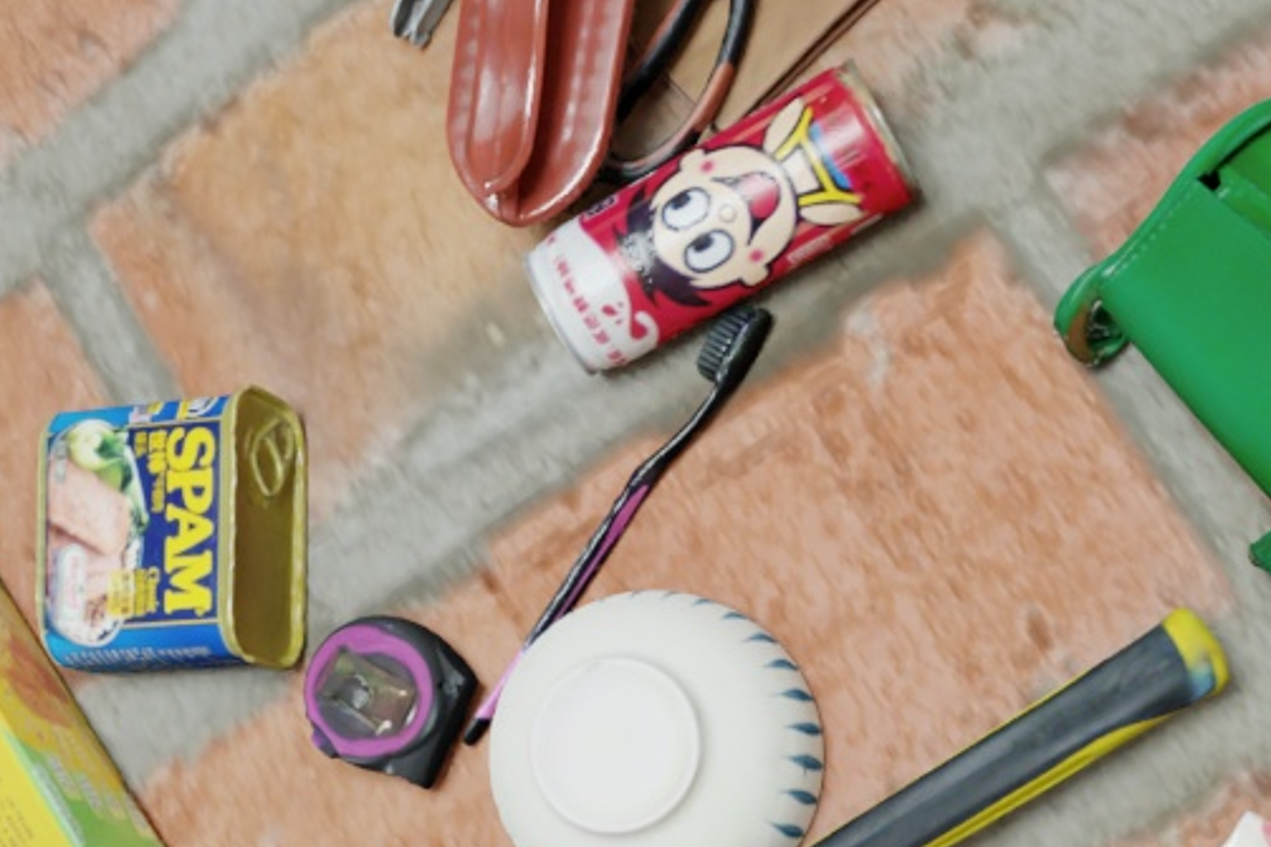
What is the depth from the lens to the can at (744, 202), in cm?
80.7
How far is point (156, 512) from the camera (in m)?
0.83
